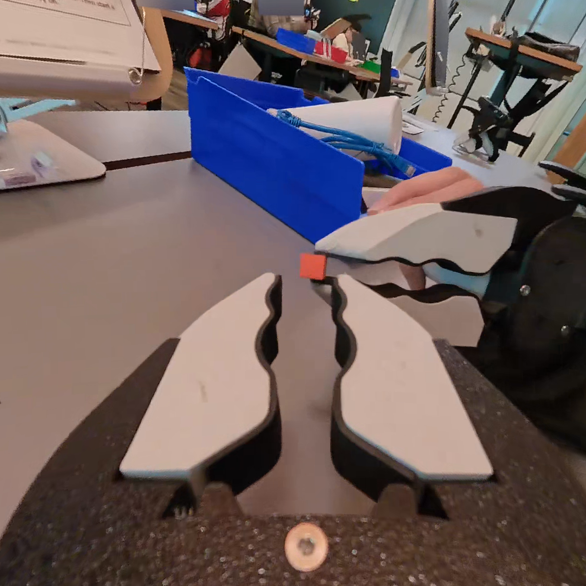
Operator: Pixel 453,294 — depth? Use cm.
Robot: 16.3
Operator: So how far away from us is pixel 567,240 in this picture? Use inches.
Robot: 6.4
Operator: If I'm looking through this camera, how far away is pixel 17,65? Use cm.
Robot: 24.4
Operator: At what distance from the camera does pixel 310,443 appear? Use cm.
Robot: 19.2
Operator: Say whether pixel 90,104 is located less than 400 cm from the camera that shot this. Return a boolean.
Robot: True
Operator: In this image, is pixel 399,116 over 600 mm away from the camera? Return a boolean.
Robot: False
